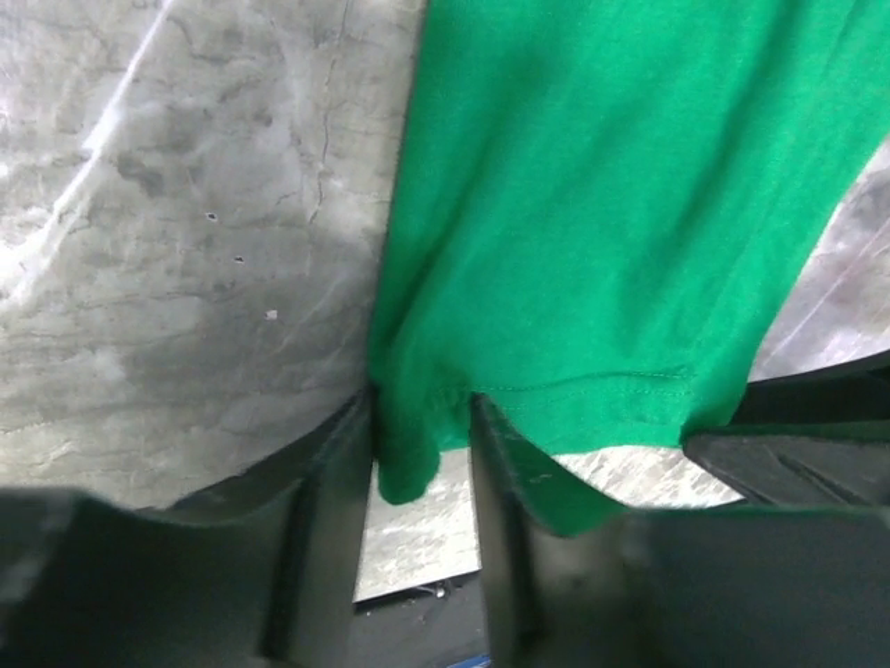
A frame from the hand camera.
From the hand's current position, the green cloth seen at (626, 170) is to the right.
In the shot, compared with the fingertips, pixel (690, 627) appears lower.
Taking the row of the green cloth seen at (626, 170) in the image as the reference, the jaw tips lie below it.
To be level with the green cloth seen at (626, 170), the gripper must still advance 5.3 centimetres.
